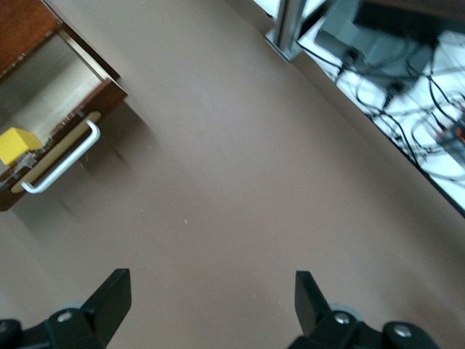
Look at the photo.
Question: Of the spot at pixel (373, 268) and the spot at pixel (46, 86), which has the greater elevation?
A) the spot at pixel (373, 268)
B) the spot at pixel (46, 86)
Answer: B

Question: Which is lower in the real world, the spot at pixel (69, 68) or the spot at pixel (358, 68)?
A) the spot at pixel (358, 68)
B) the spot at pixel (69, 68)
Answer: A

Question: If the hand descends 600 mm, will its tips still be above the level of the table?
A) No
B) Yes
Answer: A

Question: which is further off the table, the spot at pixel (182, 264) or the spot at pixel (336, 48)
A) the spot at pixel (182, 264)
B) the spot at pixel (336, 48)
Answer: B

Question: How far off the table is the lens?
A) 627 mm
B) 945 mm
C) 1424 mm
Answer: A

